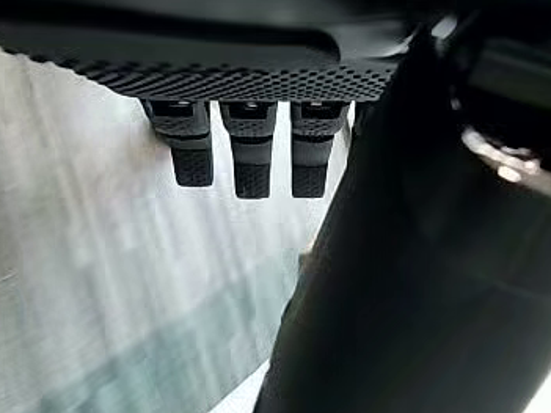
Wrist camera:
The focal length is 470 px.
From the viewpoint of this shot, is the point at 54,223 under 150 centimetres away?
yes
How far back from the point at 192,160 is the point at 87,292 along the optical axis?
approximately 56.1 centimetres
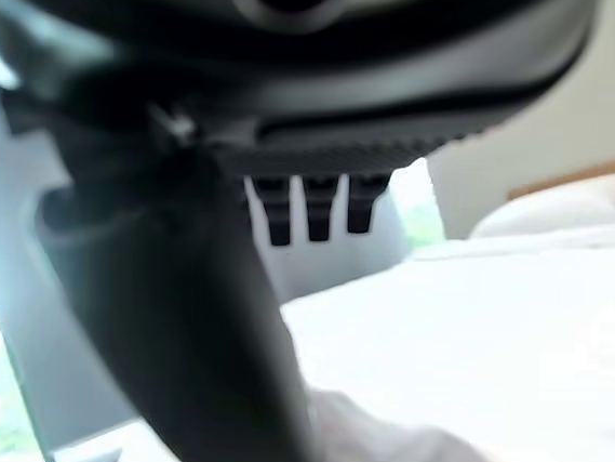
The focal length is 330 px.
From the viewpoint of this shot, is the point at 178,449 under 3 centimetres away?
no
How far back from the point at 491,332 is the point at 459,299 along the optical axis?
approximately 17.5 centimetres
